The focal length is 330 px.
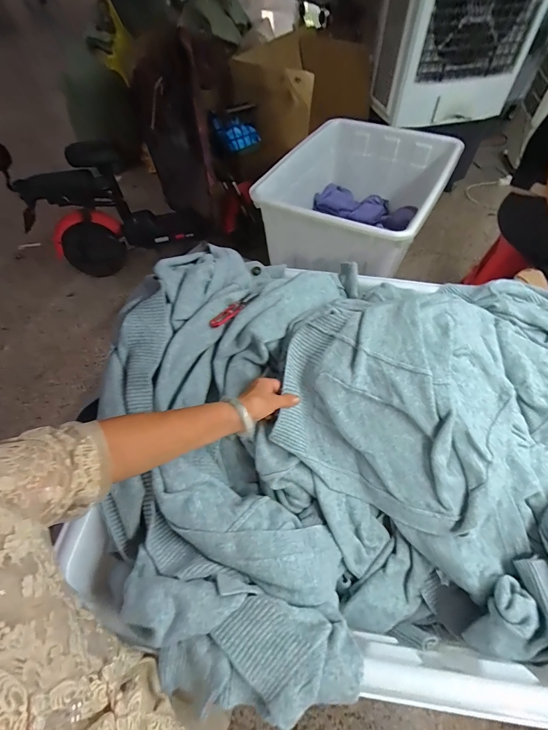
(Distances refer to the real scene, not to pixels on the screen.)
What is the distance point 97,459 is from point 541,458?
29.44 inches

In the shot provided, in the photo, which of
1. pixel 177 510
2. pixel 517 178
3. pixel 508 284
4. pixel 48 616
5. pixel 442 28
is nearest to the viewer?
pixel 48 616

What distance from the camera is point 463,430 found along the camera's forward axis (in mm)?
543

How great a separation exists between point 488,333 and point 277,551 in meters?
0.565

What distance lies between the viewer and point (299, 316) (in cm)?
63.4

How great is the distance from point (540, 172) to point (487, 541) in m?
1.277

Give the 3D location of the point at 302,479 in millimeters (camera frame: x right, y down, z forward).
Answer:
(48, 194, 560)

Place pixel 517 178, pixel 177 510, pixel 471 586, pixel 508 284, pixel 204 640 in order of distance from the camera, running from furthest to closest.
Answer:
pixel 517 178 > pixel 508 284 > pixel 471 586 > pixel 177 510 > pixel 204 640

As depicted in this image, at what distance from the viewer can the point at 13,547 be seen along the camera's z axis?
0.253 m

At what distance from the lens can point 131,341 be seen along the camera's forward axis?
1.910ft

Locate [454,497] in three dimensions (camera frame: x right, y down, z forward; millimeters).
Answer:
(303, 222, 554)

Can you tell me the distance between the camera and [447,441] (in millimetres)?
545

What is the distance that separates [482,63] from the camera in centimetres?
180.9

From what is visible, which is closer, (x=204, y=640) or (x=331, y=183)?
(x=204, y=640)

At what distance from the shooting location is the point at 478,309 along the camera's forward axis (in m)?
0.654

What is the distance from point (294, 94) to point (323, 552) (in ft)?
6.438

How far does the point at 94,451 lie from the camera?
1.243ft

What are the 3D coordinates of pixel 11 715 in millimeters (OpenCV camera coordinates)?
(-153, 204, 191)

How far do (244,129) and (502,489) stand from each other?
183.1cm

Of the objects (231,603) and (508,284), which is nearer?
(231,603)

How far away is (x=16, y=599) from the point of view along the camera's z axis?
24.0 centimetres

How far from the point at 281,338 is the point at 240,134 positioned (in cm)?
152.2

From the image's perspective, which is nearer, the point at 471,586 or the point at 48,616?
the point at 48,616
